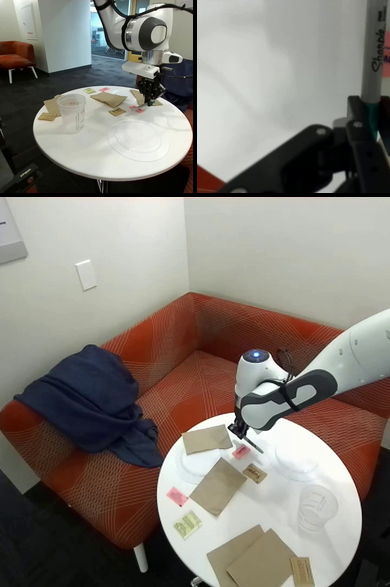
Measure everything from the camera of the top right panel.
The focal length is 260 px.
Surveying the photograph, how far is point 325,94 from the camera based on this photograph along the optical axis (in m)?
0.195

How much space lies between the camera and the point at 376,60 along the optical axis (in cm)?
14.6

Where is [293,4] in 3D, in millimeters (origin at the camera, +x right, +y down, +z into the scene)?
(0, -60, 168)

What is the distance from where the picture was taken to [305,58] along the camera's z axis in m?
0.184

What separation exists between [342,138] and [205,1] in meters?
0.123

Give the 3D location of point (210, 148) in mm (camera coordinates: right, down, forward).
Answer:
(-67, 42, 222)

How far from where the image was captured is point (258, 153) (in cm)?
22.4

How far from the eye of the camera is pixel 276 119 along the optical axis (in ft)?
0.684

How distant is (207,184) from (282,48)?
493 millimetres

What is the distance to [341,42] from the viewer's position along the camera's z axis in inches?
6.96

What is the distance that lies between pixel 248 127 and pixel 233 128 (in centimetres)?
1.2

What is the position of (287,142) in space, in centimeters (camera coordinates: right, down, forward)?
(-0.2, 2.0, 11.4)

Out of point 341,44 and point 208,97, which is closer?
point 341,44

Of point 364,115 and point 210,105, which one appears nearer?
point 364,115

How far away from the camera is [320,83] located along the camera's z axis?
192mm

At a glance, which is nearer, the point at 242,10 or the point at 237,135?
the point at 242,10

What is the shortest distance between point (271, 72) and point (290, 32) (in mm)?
32

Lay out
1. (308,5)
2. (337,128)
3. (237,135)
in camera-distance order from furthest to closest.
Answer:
(237,135)
(308,5)
(337,128)

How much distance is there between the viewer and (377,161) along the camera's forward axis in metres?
0.092

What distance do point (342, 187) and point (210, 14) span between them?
5.52 inches

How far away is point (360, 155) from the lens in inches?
3.75

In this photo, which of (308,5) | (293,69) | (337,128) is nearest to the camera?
(337,128)

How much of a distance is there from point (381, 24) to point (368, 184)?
95 mm
